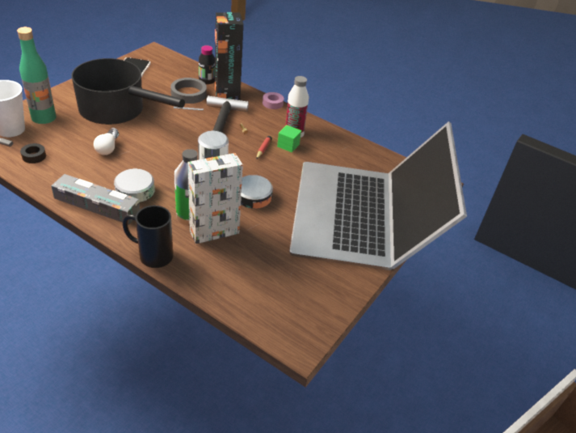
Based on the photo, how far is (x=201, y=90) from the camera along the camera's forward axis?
5.286 feet

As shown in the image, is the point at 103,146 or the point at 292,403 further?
the point at 292,403

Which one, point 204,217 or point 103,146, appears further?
point 103,146

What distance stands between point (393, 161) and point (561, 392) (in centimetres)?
67.1

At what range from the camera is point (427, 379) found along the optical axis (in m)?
1.922

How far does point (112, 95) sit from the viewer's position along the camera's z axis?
1.440 metres

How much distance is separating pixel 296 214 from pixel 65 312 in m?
1.091

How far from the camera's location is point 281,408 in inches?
70.71

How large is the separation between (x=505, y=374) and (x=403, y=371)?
35.2 cm

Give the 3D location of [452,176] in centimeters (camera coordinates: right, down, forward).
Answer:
(33.3, -8.2, 118.5)

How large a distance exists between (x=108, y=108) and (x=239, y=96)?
358mm

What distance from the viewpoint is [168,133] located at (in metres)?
1.487

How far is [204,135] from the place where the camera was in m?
1.287

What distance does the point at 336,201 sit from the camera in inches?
52.46

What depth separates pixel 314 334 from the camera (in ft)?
3.505

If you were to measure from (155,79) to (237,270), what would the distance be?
2.504 ft

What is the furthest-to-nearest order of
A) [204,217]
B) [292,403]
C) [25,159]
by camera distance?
1. [292,403]
2. [25,159]
3. [204,217]

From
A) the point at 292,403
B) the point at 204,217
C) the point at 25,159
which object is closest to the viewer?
the point at 204,217

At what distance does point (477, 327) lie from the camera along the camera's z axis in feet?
6.910

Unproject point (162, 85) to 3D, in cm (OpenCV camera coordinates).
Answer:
(-35.3, -36.8, 165.7)

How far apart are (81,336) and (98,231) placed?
0.848 m

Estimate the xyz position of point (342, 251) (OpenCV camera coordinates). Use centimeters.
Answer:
(11.4, 7.2, 121.8)

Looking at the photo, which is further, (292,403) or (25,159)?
(292,403)
